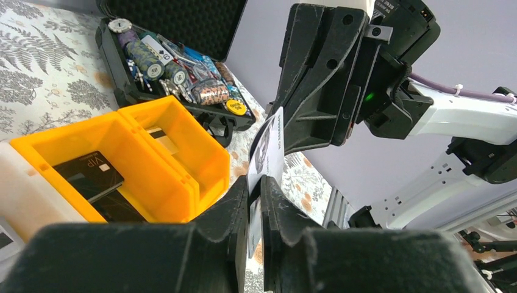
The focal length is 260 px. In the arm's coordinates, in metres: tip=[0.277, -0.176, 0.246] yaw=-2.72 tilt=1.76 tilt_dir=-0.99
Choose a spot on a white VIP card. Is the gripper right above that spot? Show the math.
White VIP card: at (266, 155)
Going straight down, the gripper lands at: (255, 182)
Offset right in the image: about -0.006 m (as if seen from straight overhead; perspective puts the point's pixel right of the landing spot)
Offset up in the image: about 0.004 m
Image right, in the arm's axes = (cos(yaw), sin(yaw)) = (cos(-2.72), sin(-2.72)) = (-0.912, -0.409)
Image up, in the arm's axes = (-sin(yaw), cos(yaw)) = (0.409, -0.912)
Move = offset right * image right + offset up * image up = -0.006 * (-0.912, -0.409) + 0.004 * (0.409, -0.912) = (0.007, -0.001) m
Target = tip + move = (0.277, -0.176) + (0.007, -0.001) = (0.284, -0.177) m
Distance to move = sqrt(0.007^2 + (-0.001)^2) = 0.007 m
Lined up (within 0.02 m)? 0.007 < 0.02, so yes
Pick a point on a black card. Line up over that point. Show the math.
Black card: at (88, 172)
Going straight down, the gripper lands at: (255, 182)
Offset right in the image: about -0.088 m
Offset up in the image: about 0.131 m
Image right, in the arm's axes = (cos(yaw), sin(yaw)) = (cos(-2.72), sin(-2.72)) = (-0.912, -0.409)
Image up, in the arm's axes = (-sin(yaw), cos(yaw)) = (0.409, -0.912)
Move = offset right * image right + offset up * image up = -0.088 * (-0.912, -0.409) + 0.131 * (0.409, -0.912) = (0.134, -0.083) m
Target = tip + move = (0.277, -0.176) + (0.134, -0.083) = (0.411, -0.259) m
Distance to move = sqrt(0.134^2 + (-0.083)^2) = 0.158 m
Lined up to begin with (within 0.02 m)? 0.158 >= 0.02, so no
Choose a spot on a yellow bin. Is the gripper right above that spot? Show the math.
Yellow bin: at (200, 157)
Going straight down, the gripper lands at: (255, 182)
Offset right in the image: about 0.036 m (as if seen from straight overhead; perspective puts the point's pixel left of the landing spot)
Offset up in the image: about 0.247 m
Image right, in the arm's axes = (cos(yaw), sin(yaw)) = (cos(-2.72), sin(-2.72)) = (-0.912, -0.409)
Image up, in the arm's axes = (-sin(yaw), cos(yaw)) = (0.409, -0.912)
Move = offset right * image right + offset up * image up = 0.036 * (-0.912, -0.409) + 0.247 * (0.409, -0.912) = (0.068, -0.240) m
Target = tip + move = (0.277, -0.176) + (0.068, -0.240) = (0.345, -0.416) m
Distance to move = sqrt(0.068^2 + (-0.240)^2) = 0.249 m
Lined up (within 0.02 m)? 0.249 >= 0.02, so no
